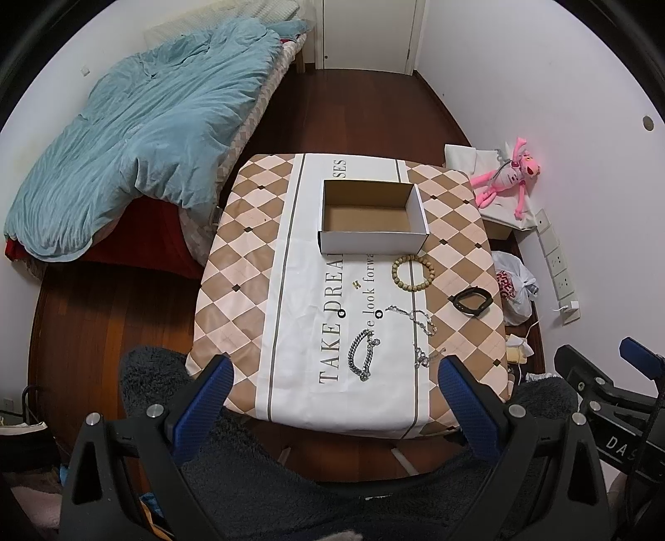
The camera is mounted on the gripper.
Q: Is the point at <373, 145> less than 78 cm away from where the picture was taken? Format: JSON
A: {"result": false}
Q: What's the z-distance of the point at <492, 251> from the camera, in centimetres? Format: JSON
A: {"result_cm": 88.3}
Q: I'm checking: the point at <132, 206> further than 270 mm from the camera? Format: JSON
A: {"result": true}
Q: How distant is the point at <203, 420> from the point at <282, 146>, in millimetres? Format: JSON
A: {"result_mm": 1427}
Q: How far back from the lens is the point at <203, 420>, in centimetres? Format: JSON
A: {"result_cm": 7.7}
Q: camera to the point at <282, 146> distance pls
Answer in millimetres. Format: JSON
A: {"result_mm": 1236}
